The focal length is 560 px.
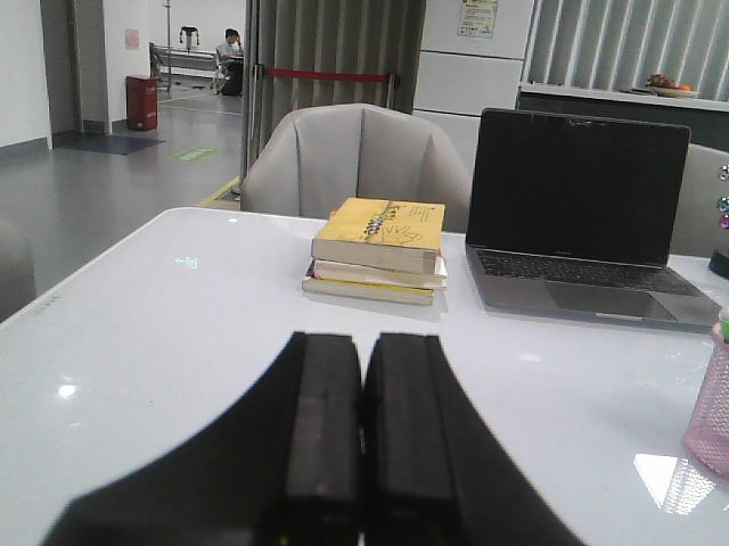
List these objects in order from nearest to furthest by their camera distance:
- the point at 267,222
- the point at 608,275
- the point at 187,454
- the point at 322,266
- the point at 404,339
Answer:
the point at 187,454 < the point at 404,339 < the point at 322,266 < the point at 608,275 < the point at 267,222

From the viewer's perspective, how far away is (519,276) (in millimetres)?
740

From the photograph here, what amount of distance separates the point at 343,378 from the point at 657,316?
25.80 inches

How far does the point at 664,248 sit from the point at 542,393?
1.526 feet

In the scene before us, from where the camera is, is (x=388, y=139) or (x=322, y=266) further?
(x=388, y=139)

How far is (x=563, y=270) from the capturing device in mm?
779

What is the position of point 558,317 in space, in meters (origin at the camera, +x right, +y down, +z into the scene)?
(0.223, 0.081, 0.648)

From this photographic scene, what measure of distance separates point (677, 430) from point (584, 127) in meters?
0.481

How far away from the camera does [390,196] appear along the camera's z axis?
3.958 feet

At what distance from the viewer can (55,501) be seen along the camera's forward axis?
335mm

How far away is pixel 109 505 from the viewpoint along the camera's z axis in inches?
2.48

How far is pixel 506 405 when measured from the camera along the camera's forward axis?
473 millimetres

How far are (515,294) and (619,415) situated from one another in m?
0.229

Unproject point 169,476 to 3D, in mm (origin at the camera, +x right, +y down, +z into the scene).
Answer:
(-24, 28, 70)

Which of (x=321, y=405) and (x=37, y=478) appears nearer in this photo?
(x=321, y=405)

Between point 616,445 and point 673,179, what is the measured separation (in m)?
0.526

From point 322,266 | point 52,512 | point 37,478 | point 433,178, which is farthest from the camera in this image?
point 433,178

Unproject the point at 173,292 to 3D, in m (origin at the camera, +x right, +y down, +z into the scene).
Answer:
(-0.213, 0.050, 0.623)

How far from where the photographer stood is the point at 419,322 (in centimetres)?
60.8

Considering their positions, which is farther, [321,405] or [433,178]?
[433,178]

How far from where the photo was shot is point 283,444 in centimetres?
8.0

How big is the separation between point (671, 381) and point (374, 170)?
78.5cm

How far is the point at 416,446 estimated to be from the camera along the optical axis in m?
0.080
